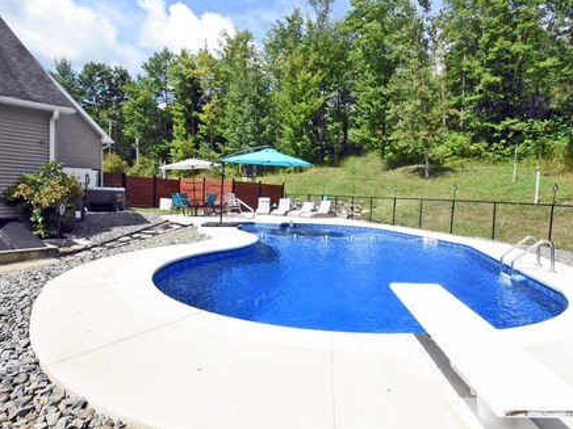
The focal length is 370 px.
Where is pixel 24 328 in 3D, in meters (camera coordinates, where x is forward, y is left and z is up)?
(3.90, 2.52, -1.11)

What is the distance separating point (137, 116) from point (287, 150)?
1646 centimetres

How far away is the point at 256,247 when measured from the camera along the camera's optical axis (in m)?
9.63

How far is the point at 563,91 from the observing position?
23975mm

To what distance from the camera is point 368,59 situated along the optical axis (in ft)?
84.9

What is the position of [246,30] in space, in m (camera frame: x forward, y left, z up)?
(34.08, 3.45, 16.63)

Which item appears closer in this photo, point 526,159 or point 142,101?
point 526,159

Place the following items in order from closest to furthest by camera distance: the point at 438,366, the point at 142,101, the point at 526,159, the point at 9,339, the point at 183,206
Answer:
the point at 438,366 < the point at 9,339 < the point at 183,206 < the point at 526,159 < the point at 142,101

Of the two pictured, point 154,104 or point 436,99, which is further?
point 154,104

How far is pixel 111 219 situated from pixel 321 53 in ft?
77.1

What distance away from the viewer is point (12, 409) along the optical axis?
8.31ft

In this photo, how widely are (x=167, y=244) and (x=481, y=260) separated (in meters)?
7.20

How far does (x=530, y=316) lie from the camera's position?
16.4ft

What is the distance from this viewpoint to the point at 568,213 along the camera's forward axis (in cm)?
1328

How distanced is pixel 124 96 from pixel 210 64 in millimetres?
22883

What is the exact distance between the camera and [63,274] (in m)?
5.88

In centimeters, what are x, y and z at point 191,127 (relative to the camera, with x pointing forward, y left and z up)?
(3545, 860, 805)

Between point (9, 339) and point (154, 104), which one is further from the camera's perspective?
point (154, 104)

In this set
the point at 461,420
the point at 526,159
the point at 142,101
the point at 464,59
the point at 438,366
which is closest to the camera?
the point at 461,420

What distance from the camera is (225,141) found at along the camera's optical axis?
34847mm

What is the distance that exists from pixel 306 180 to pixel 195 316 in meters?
21.5

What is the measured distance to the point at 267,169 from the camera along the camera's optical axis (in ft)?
99.4

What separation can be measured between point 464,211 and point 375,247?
6.93 m
